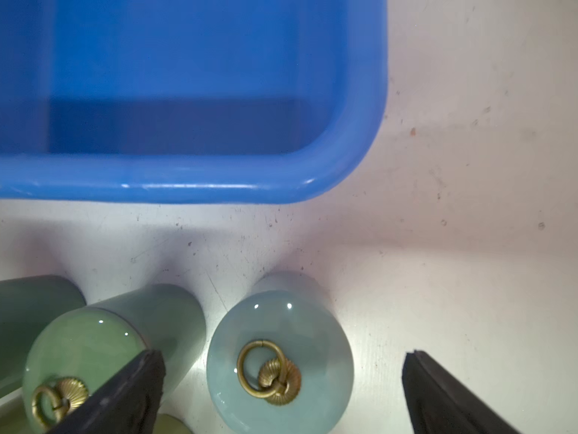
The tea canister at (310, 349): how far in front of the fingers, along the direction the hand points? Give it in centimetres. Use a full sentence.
The approach-axis offset between the TCP and the tea canister at (310, 349) is 2.6 cm.
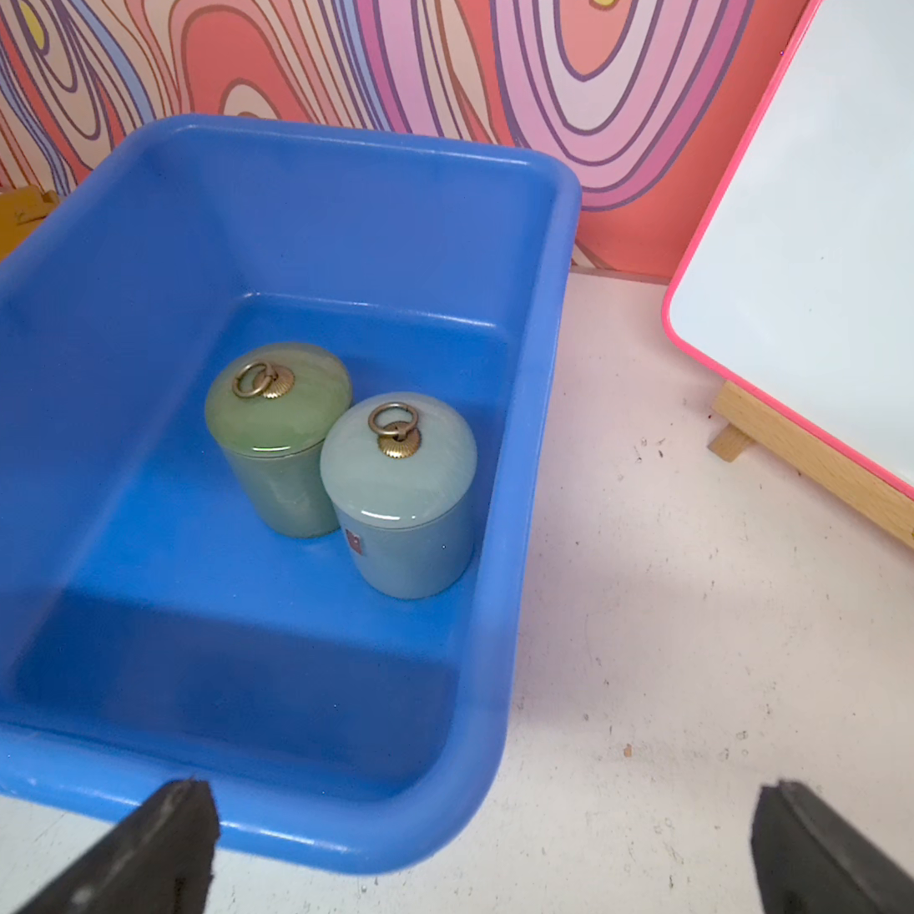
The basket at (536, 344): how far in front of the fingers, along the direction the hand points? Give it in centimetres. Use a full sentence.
The approach-axis offset between the TCP and the basket at (536, 344) is 22.4 cm.
